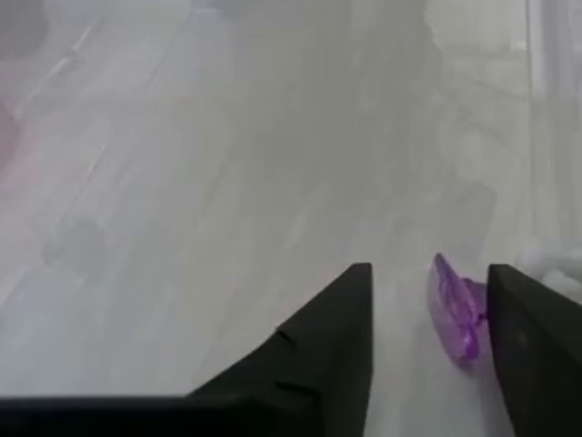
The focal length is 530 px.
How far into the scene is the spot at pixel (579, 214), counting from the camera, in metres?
Its depth is about 0.121 metres.

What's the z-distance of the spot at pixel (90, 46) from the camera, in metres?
It's about 0.200 metres away.

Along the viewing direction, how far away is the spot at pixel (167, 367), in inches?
Close to 4.8 inches.

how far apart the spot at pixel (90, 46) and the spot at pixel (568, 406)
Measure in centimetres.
It comes to 19.3 centimetres.

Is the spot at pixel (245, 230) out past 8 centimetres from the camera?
yes

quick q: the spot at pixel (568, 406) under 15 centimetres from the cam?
yes

